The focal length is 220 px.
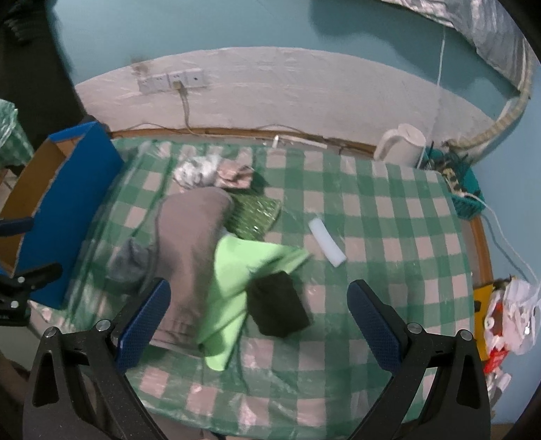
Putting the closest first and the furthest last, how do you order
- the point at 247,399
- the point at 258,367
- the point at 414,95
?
the point at 247,399 → the point at 258,367 → the point at 414,95

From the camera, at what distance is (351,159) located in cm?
32.6

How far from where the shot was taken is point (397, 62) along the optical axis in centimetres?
49.7

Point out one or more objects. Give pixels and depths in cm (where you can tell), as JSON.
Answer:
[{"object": "light green cloth", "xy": [238, 274], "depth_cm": 21.7}, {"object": "green-checked table", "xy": [389, 218], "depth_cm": 29.7}, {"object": "teal basket", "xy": [468, 187]}, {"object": "white kettle", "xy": [403, 144], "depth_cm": 59.6}, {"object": "grey-brown garment", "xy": [186, 246], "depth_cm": 20.9}, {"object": "open blue cardboard box", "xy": [70, 204]}]

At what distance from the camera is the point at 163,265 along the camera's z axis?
212 mm

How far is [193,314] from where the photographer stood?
0.18 metres

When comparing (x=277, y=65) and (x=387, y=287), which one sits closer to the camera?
(x=387, y=287)

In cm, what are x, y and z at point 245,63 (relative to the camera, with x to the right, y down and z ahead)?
(-8.0, -55.8, 62.4)

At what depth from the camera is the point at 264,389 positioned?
0.581ft

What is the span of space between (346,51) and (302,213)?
62.8 centimetres

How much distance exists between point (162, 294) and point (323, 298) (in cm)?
20.2

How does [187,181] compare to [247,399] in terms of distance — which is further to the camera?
[187,181]

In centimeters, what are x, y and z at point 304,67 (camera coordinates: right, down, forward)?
(12.7, -52.6, 61.2)

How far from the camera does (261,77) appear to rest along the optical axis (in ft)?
2.20

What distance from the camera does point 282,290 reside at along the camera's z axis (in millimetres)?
207

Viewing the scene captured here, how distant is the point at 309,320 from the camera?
0.758 ft

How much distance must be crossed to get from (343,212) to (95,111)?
52.58 inches

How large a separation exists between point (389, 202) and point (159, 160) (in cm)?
38.6
